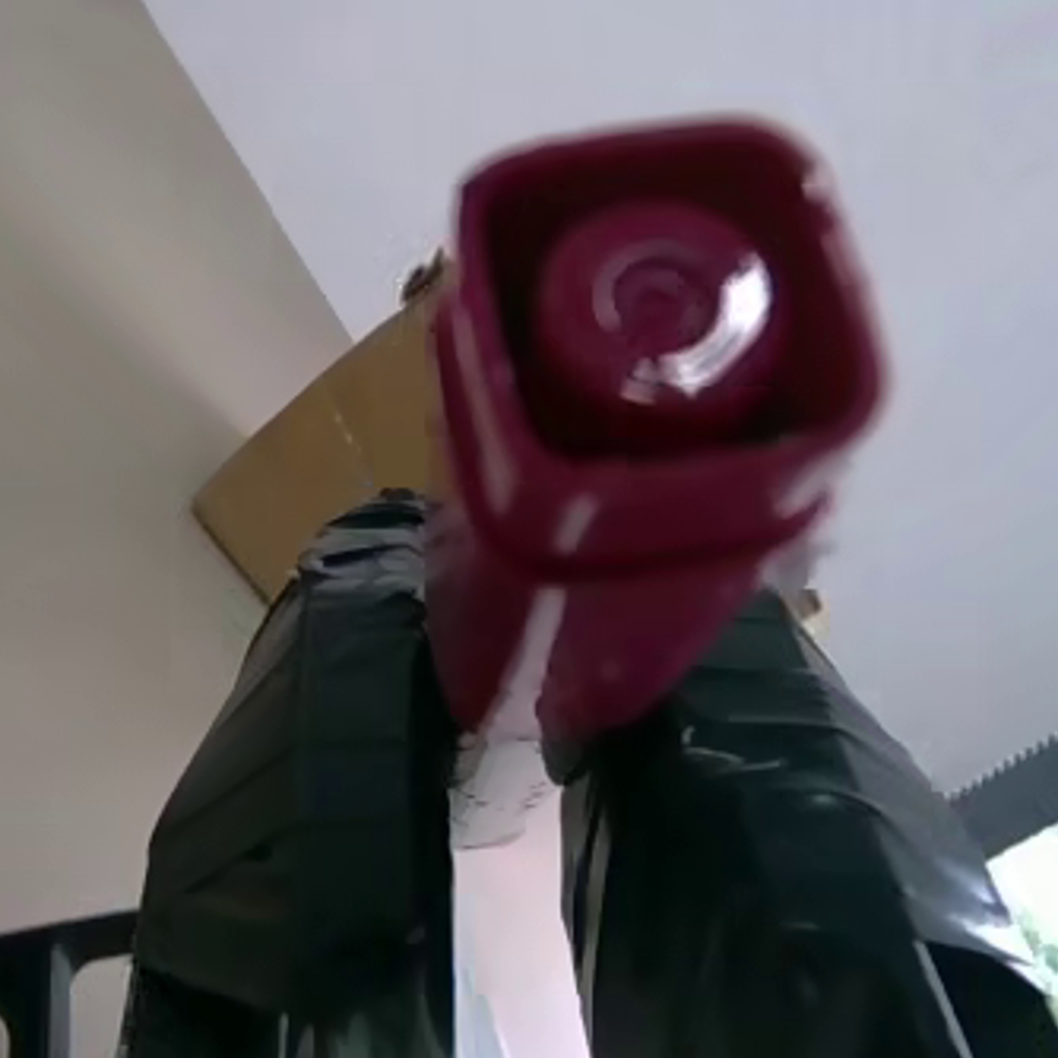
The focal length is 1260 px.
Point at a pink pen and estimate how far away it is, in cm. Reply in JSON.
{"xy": [650, 334], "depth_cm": 5.5}
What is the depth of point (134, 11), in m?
0.743
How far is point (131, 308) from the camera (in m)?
0.467
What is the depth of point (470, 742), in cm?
7.0
